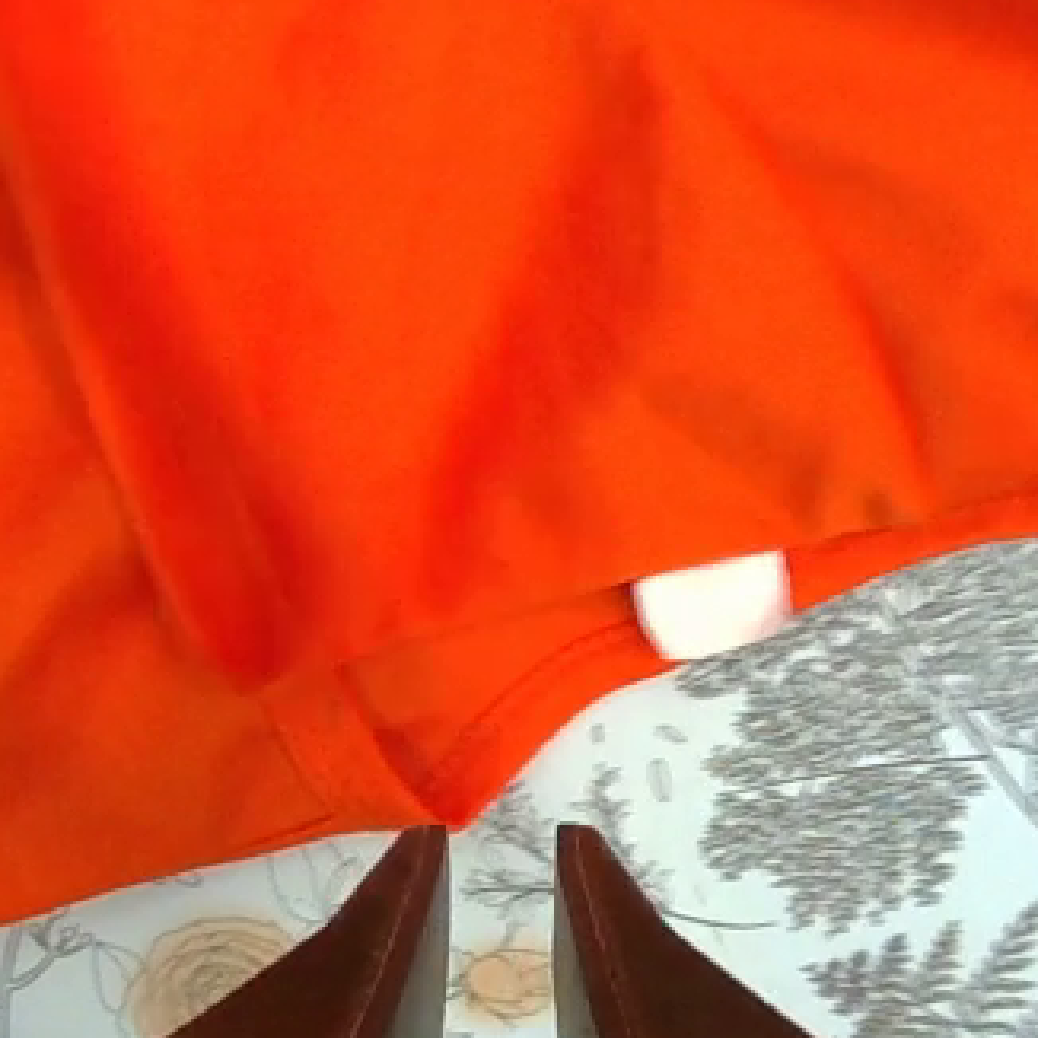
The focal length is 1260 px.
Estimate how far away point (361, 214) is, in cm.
19.6
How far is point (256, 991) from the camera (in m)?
0.09
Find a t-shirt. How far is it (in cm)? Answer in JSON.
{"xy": [288, 291], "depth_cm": 19.9}
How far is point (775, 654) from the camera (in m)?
0.24
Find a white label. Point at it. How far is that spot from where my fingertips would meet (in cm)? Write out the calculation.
Where the fingertips would meet: at (498, 847), depth ≈ 14.9 cm
White label: at (711, 603), depth ≈ 22.0 cm
Ahead = object depth − fingertip depth = 22.0 − 14.9 = 7.1 cm
Right of the fingertips ≈ 3.7 cm
Down from the fingertips ≈ -3.4 cm
Straight-line distance = √(ahead² + right² + down²) = √(7.1² + 3.7² + (-3.4)²) = 8.7 cm
